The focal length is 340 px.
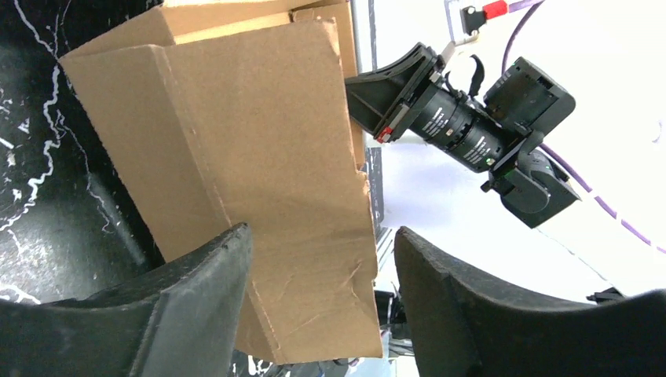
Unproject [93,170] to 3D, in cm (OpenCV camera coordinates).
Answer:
(-12.0, -1.1, 17.3)

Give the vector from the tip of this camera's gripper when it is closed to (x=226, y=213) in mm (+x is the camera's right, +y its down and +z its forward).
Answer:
(-42, -8, -1)

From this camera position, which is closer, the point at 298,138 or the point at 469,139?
the point at 298,138

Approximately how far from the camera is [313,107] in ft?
0.42

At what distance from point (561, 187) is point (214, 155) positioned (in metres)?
0.35

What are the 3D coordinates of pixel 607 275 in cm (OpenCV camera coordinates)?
(32.2, 9.6, 38.4)

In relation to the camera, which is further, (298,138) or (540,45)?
(540,45)

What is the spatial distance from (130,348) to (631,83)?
32.12 inches

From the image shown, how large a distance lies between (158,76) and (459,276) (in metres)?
0.12

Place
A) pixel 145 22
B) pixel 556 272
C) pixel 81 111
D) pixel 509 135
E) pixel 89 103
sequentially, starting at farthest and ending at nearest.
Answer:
pixel 556 272 → pixel 509 135 → pixel 81 111 → pixel 89 103 → pixel 145 22

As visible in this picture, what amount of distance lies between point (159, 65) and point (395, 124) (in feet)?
0.89

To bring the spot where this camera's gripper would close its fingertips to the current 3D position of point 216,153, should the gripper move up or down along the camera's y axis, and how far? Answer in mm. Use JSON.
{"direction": "up", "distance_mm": 33}

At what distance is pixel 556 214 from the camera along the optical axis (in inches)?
14.37

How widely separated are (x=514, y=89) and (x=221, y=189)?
30.9cm

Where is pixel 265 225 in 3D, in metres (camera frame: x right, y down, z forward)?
(-0.027, 0.015, 0.152)

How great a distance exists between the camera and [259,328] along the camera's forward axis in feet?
0.60

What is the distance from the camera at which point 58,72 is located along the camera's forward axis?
15.7 centimetres

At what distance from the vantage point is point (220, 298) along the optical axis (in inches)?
4.13

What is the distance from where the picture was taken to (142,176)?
156 millimetres

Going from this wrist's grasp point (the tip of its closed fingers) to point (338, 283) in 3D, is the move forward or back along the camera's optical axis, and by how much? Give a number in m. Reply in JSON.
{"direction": "forward", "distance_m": 0.020}

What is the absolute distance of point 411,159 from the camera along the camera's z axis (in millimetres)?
761

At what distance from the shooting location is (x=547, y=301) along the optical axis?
0.222ft

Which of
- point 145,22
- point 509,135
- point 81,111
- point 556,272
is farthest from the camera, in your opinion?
point 556,272

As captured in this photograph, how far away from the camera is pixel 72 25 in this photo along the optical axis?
0.16 meters

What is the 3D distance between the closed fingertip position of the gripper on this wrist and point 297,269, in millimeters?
27

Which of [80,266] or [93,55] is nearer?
[93,55]

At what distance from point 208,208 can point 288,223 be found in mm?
36
